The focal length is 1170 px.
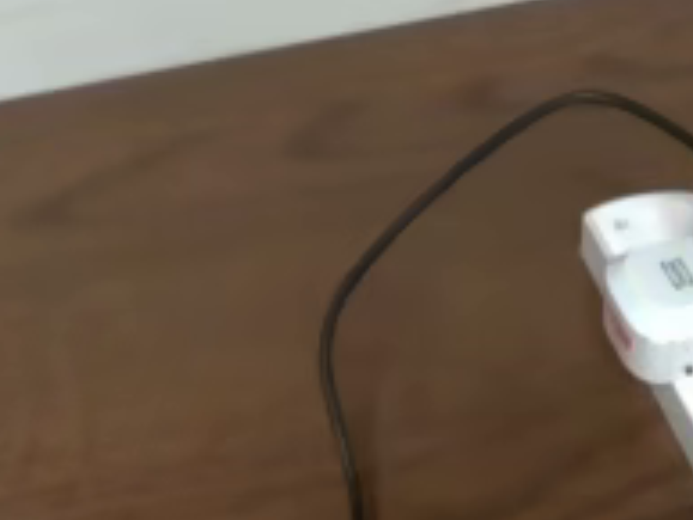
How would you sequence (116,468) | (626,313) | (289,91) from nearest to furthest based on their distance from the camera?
(626,313), (116,468), (289,91)

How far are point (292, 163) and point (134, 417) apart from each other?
0.564 feet

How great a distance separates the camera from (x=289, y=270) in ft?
1.80

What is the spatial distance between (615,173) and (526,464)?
7.22 inches

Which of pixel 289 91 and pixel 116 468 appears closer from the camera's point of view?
pixel 116 468

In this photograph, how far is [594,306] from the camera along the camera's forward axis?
0.51 meters

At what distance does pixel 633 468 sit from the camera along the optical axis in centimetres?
44.3

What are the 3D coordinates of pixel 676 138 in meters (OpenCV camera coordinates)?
(0.169, -0.062, 0.583)

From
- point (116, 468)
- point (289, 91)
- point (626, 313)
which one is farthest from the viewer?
point (289, 91)

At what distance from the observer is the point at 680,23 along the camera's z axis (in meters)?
0.66

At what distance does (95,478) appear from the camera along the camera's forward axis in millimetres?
474

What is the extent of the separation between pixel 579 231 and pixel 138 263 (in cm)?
21.0

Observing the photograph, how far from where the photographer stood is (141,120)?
2.130 feet

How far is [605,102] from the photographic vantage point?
0.61 metres

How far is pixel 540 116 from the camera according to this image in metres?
0.61

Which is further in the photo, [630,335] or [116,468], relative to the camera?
[116,468]

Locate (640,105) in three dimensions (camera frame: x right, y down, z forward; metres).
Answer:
(0.156, -0.081, 0.604)

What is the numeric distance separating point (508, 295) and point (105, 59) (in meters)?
0.28

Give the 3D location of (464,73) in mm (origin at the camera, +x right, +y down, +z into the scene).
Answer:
(67, -104, 649)

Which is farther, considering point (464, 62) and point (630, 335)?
point (464, 62)

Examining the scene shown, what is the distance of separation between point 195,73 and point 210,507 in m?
0.30

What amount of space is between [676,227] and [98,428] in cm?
25.6

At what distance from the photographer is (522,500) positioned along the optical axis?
0.44 metres
